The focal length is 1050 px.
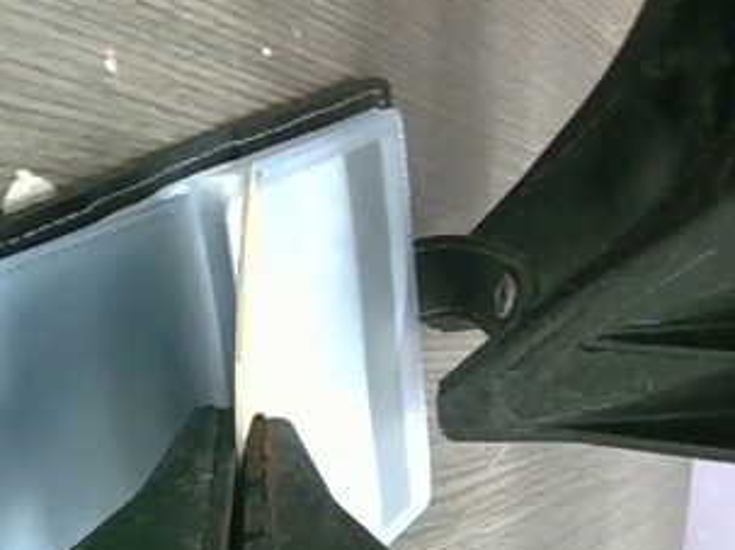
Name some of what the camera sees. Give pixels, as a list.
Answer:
- card (248, 277)

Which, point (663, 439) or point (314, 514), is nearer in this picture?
point (314, 514)

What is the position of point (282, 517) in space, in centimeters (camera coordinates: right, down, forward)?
(-0.8, 2.4, 10.2)

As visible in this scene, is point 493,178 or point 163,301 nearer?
point 163,301

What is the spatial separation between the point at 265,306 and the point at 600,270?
66 mm

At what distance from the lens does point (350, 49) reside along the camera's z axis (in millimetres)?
230

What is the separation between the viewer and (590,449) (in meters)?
0.420

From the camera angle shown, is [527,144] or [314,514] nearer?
[314,514]

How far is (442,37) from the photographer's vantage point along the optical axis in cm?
27.1

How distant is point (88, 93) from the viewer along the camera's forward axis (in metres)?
0.160

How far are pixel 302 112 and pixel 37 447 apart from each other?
0.094 metres

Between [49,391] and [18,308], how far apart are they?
13 millimetres

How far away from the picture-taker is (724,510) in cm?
62.2

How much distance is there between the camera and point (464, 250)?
25.4 centimetres

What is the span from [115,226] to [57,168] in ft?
0.042

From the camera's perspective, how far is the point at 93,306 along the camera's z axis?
15.0cm

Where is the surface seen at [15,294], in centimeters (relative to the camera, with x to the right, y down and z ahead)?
(-4.7, 0.3, 13.6)

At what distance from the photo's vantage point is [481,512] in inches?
12.58
